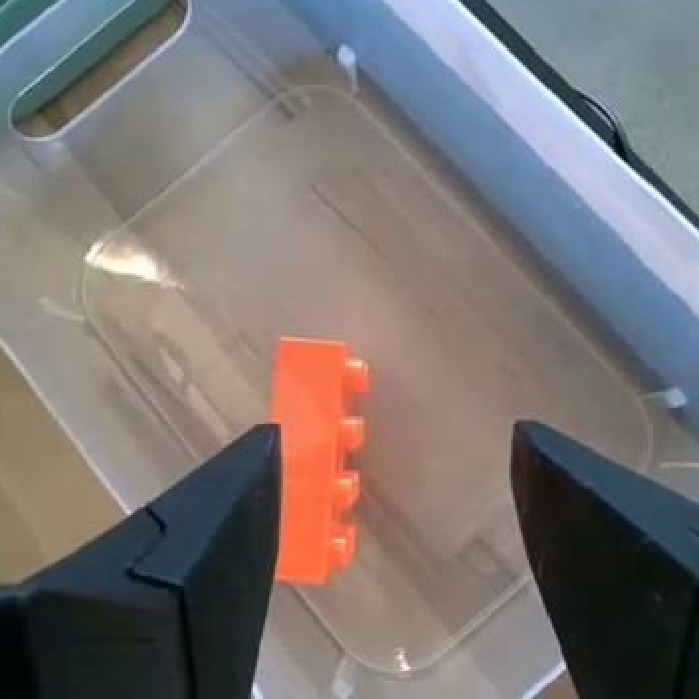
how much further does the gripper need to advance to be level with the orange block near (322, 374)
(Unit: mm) about 69 mm
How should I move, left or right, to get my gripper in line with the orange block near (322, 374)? left
